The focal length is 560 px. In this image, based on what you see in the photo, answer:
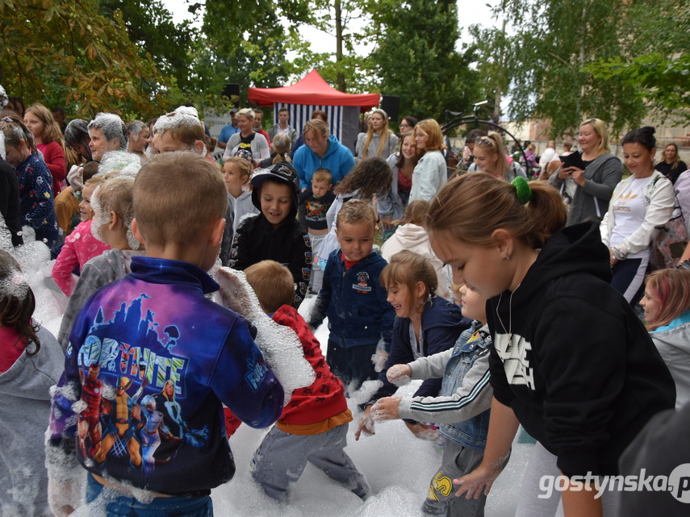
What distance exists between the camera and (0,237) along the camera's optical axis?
12.6ft

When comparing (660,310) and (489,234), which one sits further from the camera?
(660,310)

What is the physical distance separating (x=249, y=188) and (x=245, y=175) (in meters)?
0.16

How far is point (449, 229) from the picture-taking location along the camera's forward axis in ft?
5.21

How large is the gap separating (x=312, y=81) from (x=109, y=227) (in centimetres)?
1152

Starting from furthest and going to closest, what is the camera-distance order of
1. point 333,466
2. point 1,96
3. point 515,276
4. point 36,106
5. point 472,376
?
1. point 36,106
2. point 1,96
3. point 333,466
4. point 472,376
5. point 515,276

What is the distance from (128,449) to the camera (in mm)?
1520

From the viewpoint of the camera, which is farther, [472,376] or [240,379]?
[472,376]

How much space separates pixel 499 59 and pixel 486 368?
946 inches

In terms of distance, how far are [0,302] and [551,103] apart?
22872mm

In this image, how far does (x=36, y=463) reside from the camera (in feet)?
7.34

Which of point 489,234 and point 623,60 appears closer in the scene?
point 489,234

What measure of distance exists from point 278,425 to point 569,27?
22.8 metres

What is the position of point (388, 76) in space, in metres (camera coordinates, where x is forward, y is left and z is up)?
(24.41, -1.87, 7.87)

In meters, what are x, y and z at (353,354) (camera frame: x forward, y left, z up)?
(3.45, -0.05, -0.59)

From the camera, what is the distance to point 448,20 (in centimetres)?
2425

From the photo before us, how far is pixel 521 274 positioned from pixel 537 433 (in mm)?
449

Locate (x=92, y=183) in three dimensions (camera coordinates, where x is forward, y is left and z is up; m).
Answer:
(3.31, 1.50, 0.44)

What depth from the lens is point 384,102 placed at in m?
13.3

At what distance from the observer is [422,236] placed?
13.3 ft

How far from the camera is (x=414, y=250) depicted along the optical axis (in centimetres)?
402

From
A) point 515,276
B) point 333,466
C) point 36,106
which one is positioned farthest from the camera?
point 36,106

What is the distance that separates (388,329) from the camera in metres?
3.36
